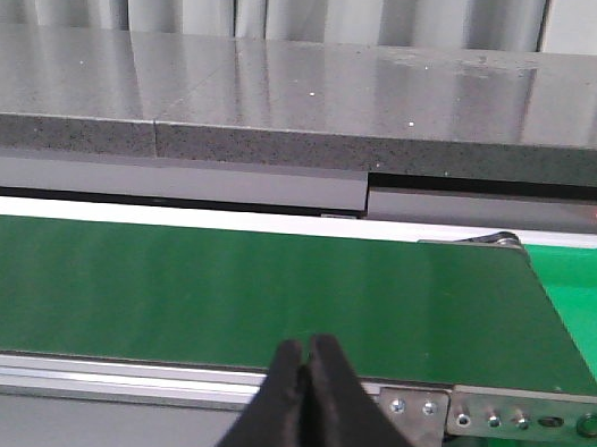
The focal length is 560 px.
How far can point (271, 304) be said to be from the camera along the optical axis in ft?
1.08

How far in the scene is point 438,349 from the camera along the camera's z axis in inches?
11.68

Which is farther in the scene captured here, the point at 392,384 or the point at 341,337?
the point at 341,337

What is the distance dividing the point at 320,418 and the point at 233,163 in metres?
0.52

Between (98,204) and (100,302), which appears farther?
(98,204)

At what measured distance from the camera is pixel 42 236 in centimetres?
39.5

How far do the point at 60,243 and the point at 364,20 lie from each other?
866 mm

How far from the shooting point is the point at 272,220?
59.0 centimetres

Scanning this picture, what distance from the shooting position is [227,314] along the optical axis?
32.0 centimetres

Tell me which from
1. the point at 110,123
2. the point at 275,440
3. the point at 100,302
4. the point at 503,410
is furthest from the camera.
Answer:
the point at 110,123

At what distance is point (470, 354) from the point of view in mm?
294

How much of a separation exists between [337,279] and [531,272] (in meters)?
0.13

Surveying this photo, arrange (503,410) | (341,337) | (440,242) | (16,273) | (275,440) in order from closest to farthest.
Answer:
(275,440) → (503,410) → (341,337) → (16,273) → (440,242)

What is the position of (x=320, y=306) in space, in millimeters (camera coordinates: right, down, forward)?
(13, 49, 330)

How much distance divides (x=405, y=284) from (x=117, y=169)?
1.222 feet

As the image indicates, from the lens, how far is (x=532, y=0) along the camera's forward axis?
1.06 meters

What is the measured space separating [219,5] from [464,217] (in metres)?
0.73

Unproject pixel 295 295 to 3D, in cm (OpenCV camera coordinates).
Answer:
(-0.2, 4.4, 34.0)

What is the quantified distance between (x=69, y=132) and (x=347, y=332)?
40.1 centimetres

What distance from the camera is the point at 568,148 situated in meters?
0.54

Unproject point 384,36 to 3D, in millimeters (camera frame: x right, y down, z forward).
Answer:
(169, -368, 1109)

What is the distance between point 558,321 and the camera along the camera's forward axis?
32.4 cm

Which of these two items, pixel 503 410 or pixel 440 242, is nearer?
pixel 503 410
